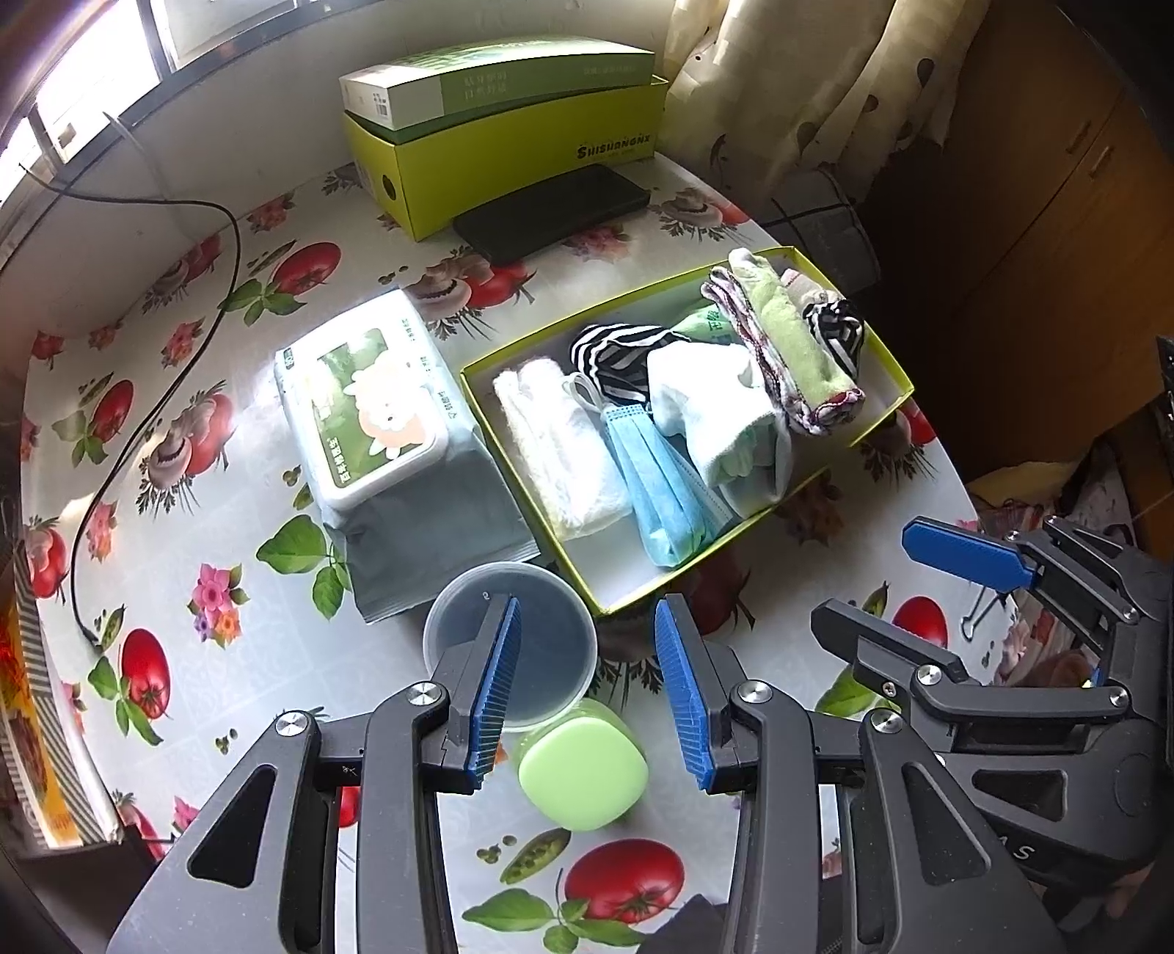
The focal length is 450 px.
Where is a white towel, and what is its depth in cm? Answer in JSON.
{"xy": [564, 459], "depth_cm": 23.3}
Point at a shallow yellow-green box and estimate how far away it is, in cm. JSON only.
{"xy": [425, 180], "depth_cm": 26.8}
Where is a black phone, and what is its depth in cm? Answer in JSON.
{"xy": [544, 213], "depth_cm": 32.1}
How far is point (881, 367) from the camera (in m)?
0.28
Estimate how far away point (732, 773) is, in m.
0.07
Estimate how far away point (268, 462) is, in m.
0.25
